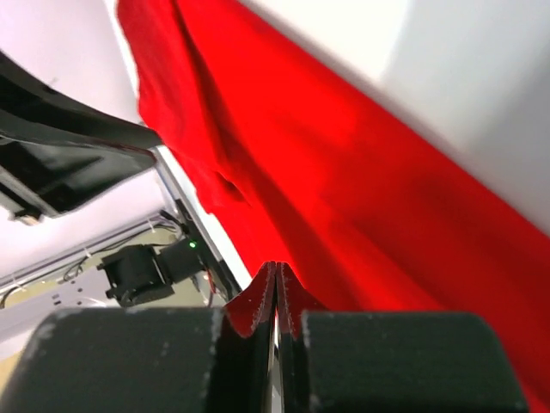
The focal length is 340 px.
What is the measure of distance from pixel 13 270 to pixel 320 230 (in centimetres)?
87.8

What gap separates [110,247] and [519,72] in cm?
90.9

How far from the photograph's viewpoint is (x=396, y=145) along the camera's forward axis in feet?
0.369

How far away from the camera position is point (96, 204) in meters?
0.765

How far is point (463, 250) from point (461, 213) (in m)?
0.013

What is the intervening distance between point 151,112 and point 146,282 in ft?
0.907

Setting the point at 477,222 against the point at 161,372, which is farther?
the point at 477,222

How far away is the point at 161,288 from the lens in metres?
0.513

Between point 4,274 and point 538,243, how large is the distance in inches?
38.39

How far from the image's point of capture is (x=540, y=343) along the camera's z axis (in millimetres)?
98

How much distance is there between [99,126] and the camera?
25.0 cm

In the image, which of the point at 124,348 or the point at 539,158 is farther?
the point at 539,158

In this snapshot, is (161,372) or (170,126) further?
(170,126)

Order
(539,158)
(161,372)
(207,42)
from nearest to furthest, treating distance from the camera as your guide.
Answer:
(161,372) < (539,158) < (207,42)

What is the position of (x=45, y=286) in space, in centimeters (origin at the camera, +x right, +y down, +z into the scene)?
(-56.3, 17.3, 79.0)

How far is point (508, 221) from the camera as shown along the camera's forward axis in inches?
3.62

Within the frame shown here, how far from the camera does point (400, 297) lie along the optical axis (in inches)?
5.39

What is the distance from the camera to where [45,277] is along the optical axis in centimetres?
78.3

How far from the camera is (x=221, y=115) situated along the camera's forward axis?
0.216 metres

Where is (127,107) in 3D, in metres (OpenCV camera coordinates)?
(-0.290, -0.208, 0.633)

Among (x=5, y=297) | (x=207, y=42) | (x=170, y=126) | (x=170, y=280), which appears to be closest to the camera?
(x=207, y=42)

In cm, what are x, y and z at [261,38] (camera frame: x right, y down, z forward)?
(-0.7, -8.3, 15.3)

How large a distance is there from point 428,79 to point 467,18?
1.9 centimetres
